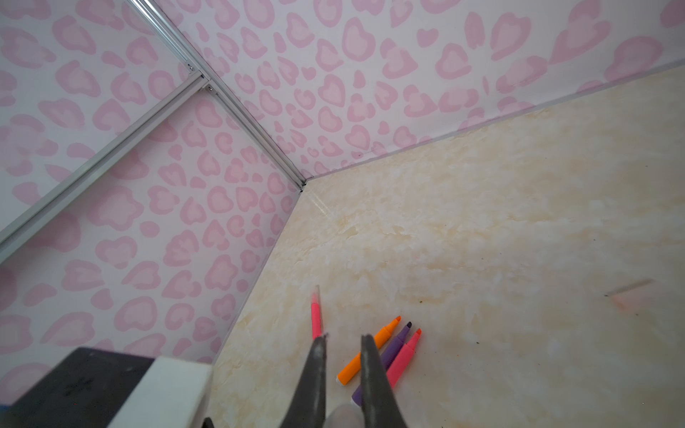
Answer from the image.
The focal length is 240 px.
Seen from the camera, of point (x=320, y=390) and point (x=249, y=45) the further one is point (x=249, y=45).
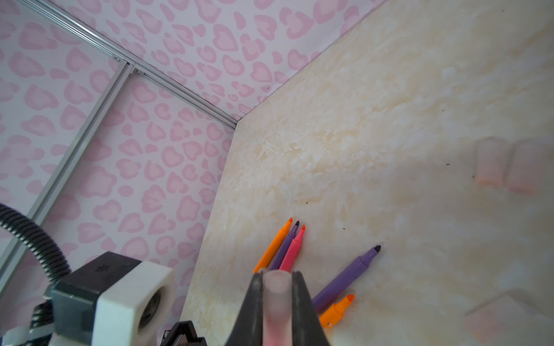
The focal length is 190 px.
Seen from the camera, of point (x=246, y=326) and point (x=502, y=299) the further one is point (x=502, y=299).
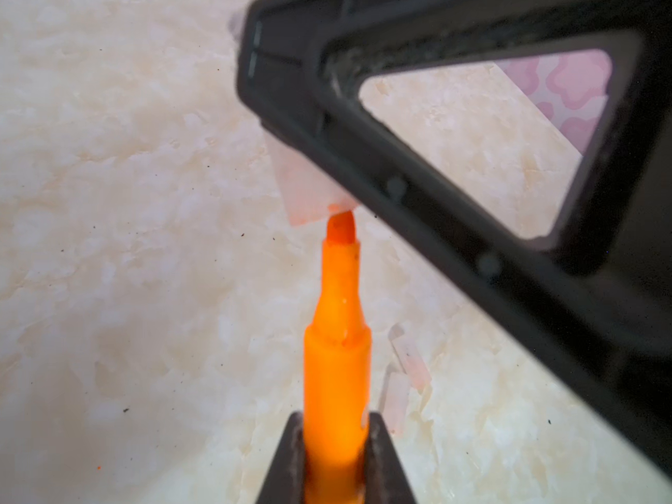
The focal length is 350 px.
Seen from the camera, of point (x=262, y=288) and point (x=141, y=484) the further one is point (x=262, y=288).
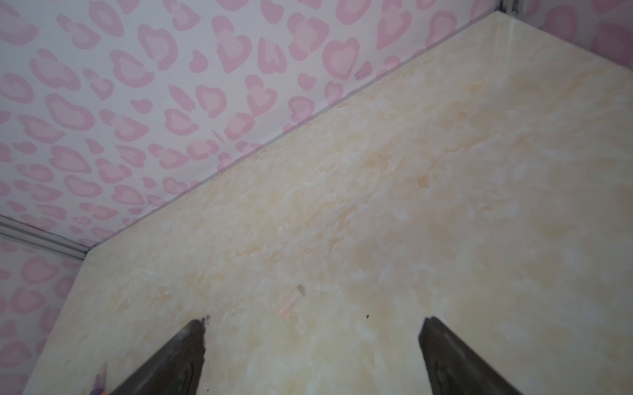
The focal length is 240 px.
Seen from the camera, of point (x=200, y=20) and point (x=501, y=223) the further one is point (x=200, y=20).
